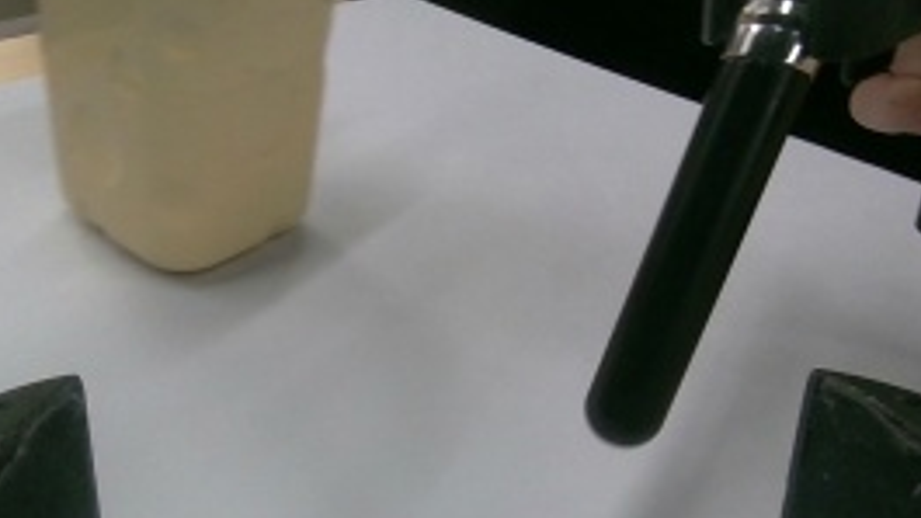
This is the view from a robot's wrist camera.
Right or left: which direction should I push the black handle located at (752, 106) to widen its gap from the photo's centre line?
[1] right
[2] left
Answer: 1
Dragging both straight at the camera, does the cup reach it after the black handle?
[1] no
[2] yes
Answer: 2
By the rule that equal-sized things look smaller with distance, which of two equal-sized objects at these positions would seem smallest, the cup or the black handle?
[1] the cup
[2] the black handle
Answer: 1
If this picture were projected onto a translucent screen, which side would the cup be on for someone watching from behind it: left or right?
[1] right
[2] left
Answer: 1
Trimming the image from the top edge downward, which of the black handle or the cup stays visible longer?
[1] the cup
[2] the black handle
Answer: 2
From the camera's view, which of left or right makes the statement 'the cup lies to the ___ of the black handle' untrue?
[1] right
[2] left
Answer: 1
